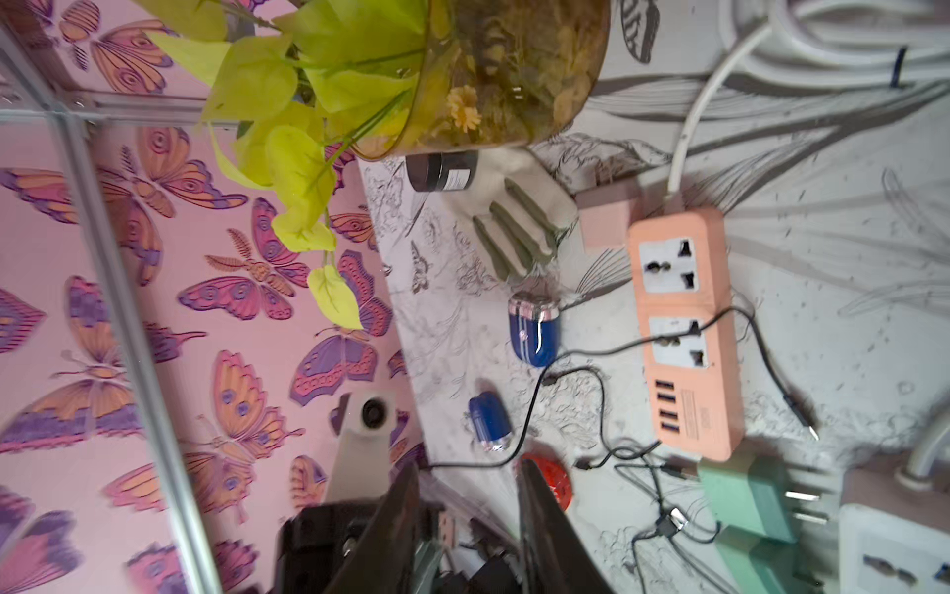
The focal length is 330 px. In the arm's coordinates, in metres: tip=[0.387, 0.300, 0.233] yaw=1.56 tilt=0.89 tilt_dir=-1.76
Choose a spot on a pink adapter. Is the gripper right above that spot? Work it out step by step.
Pink adapter: pixel (606, 221)
Where the gripper would land: (706, 311)
Error right in the picture ≈ -0.075 m
Error up in the picture ≈ 0.045 m
Picture right, in the arm's axes = (cos(yaw), sin(yaw)) = (cos(1.56), sin(1.56)) = (0.011, 1.000)
Picture up, in the arm's axes = (-sin(yaw), cos(yaw)) = (-1.000, 0.011)
Move = error right * picture right + error up * picture up = -0.075 * (0.011, 1.000) + 0.045 * (-1.000, 0.011) = (-0.046, -0.075) m
New position = tip + move = (0.387, 0.300) + (-0.046, -0.075) = (0.341, 0.225) m
Length of the move = sqrt((-0.046)^2 + (-0.075)^2) = 0.088 m
Lined up (within 0.02 m)? 0.088 >= 0.02, so no
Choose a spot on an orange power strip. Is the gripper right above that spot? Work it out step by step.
Orange power strip: pixel (678, 329)
Where the gripper would land: (706, 311)
Error right in the picture ≈ -0.014 m
Error up in the picture ≈ -0.016 m
Picture right, in the arm's axes = (cos(yaw), sin(yaw)) = (cos(1.56), sin(1.56)) = (0.011, 1.000)
Picture up, in the arm's axes = (-sin(yaw), cos(yaw)) = (-1.000, 0.011)
Move = error right * picture right + error up * picture up = -0.014 * (0.011, 1.000) + (-0.016) * (-1.000, 0.011) = (0.016, -0.014) m
New position = tip + move = (0.387, 0.300) + (0.016, -0.014) = (0.403, 0.286) m
Length of the move = sqrt(0.016^2 + (-0.014)^2) = 0.021 m
Lined up (within 0.02 m)? 0.021 >= 0.02, so no
